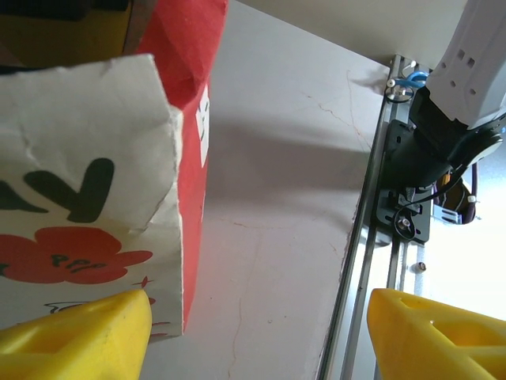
fingertip-to-red-and-white paper gift bag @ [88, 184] lateral offset: 0.03 metres left
the red-and-white paper gift bag vertical offset from gripper line, end-effector frame: 0.05 metres up
